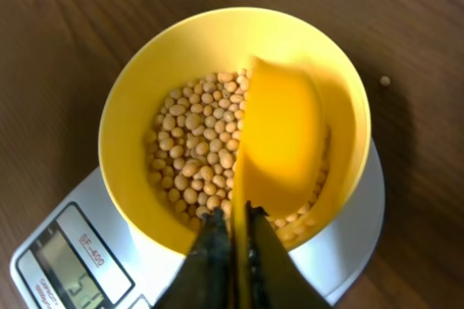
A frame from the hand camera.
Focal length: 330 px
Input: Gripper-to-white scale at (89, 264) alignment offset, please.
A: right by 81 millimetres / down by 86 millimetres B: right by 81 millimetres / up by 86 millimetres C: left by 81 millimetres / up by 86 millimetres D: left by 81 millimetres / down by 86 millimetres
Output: D: left by 81 millimetres / down by 86 millimetres
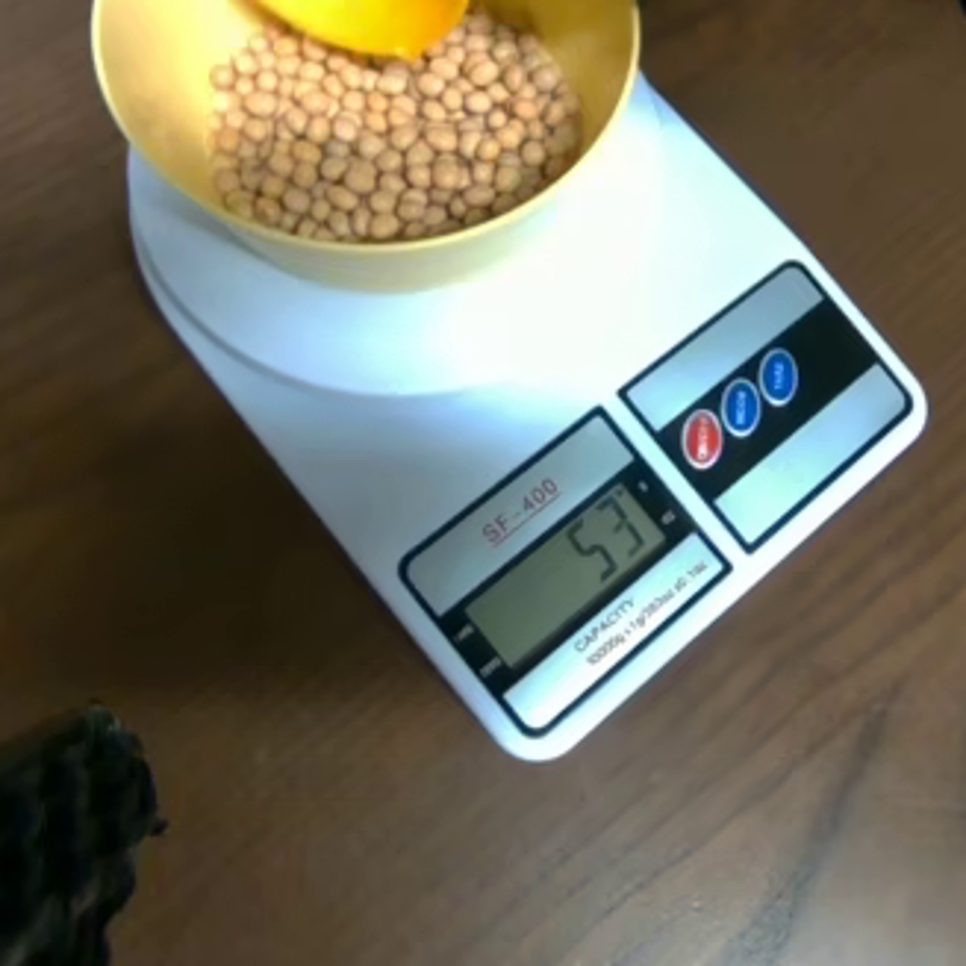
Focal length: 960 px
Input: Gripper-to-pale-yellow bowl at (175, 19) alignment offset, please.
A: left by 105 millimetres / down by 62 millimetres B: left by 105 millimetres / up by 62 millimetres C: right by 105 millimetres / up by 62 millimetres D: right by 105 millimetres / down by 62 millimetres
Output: B: left by 105 millimetres / up by 62 millimetres
